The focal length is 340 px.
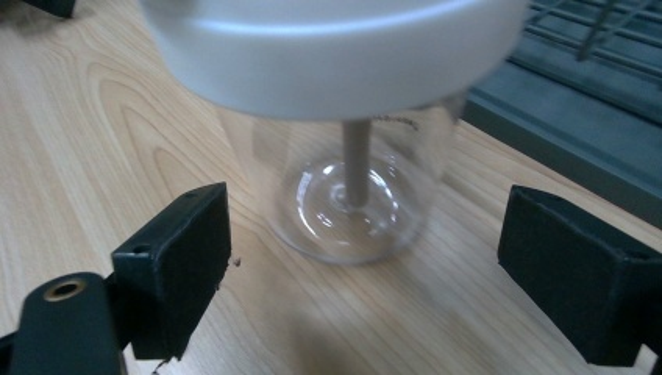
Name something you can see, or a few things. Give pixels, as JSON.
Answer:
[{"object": "clear jar", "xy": [352, 188]}]

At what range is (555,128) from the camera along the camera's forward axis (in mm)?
149

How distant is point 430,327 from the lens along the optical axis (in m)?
0.118

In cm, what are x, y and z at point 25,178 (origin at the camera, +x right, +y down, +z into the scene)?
(-16.1, -0.5, 17.8)

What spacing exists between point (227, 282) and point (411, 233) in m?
0.077

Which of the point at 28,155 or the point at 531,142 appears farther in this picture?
the point at 28,155

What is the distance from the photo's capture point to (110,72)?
9.14 inches

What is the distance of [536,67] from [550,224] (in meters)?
0.120

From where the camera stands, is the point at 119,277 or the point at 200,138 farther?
the point at 200,138

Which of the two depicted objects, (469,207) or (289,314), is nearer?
(289,314)

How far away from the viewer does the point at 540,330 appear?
0.115m

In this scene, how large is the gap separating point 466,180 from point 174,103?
0.565ft

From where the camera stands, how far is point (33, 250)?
0.151 meters

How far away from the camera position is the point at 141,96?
21.3 centimetres

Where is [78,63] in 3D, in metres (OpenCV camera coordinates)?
(-0.181, -0.091, 0.243)

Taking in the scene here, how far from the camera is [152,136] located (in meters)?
0.190

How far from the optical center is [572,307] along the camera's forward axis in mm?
70

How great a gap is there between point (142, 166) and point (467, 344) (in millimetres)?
170
